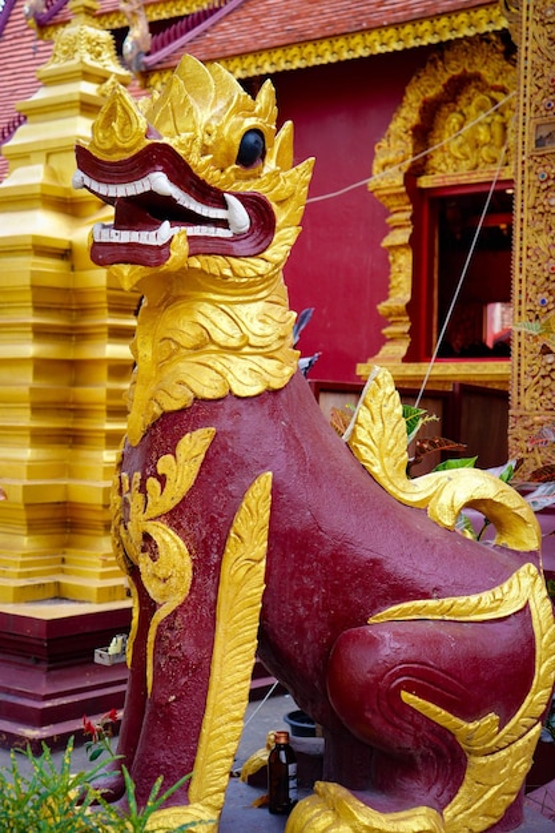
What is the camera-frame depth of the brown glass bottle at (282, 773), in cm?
267.4
